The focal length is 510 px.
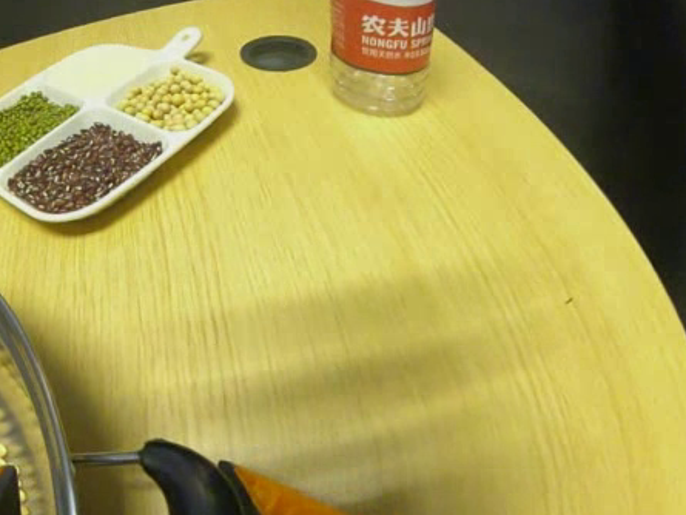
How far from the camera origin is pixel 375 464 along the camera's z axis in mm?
167

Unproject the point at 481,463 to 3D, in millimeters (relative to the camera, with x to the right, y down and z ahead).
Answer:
(60, 82, 170)

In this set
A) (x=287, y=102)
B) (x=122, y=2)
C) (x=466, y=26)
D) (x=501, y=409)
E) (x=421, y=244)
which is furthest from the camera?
(x=466, y=26)

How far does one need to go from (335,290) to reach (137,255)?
3.72 inches

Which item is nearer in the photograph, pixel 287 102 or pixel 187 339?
pixel 187 339

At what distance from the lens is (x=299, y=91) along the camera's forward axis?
1.018 ft

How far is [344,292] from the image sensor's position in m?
0.21

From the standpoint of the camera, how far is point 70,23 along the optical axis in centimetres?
39.4

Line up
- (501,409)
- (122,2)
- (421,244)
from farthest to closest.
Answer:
1. (122,2)
2. (421,244)
3. (501,409)

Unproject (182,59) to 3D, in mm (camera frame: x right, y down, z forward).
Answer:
(-98, -157, 306)

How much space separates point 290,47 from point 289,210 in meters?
0.19

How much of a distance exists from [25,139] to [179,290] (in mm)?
169

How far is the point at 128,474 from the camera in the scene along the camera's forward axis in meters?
0.15

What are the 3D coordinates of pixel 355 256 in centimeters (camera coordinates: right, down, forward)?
(0.6, 0.0, 22.6)

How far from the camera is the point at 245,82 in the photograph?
317 millimetres

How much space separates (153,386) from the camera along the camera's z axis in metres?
0.18

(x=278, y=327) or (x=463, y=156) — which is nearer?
(x=278, y=327)

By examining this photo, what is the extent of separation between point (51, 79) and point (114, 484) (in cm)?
32.2

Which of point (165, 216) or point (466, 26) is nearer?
point (165, 216)

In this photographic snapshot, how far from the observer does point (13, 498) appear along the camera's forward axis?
0.10m

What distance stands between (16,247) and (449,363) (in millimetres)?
222

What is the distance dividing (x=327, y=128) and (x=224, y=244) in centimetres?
11.0

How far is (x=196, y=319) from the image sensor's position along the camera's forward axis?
19.8 cm
